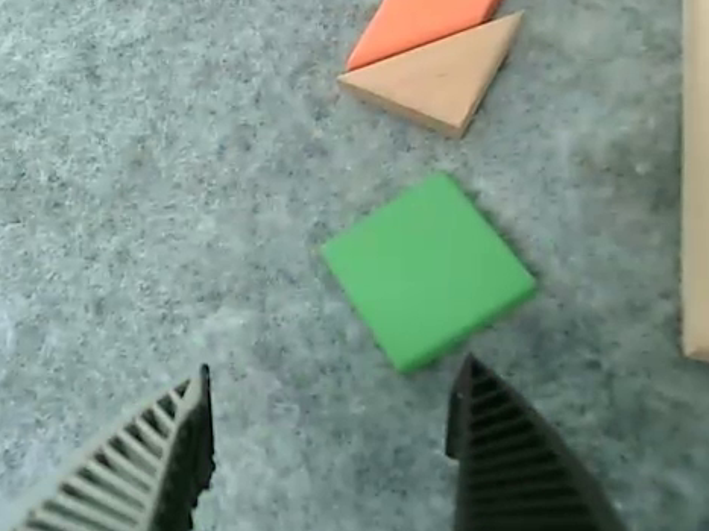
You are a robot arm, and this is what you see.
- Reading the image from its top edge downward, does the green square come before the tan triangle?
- no
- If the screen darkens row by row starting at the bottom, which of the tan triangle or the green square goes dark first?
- the green square
